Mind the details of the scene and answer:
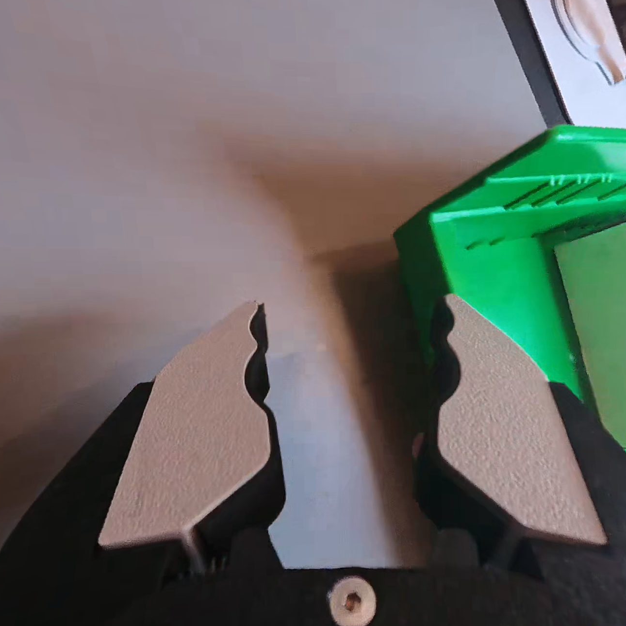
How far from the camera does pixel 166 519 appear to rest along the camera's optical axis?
0.212ft

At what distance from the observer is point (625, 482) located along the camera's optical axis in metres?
0.062

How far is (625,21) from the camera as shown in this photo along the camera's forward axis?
4.803 feet

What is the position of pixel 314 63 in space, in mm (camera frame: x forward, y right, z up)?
(222, 3, 137)

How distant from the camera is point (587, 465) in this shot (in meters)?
0.065

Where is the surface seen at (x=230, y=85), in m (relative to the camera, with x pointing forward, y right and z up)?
(0.197, -0.037, 0.109)

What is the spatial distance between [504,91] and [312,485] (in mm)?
316

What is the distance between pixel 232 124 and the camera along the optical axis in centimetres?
19.3

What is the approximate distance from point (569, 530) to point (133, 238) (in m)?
0.167

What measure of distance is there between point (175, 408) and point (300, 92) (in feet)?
0.617

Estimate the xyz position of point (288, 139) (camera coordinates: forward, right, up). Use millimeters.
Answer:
(205, -10, 88)

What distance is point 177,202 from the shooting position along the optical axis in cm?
17.5

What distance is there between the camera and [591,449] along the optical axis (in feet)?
0.223

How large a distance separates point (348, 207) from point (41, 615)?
0.193m

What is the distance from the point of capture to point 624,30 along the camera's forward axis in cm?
145.2

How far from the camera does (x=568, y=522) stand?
0.187 feet

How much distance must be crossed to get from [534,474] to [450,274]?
10.9 cm
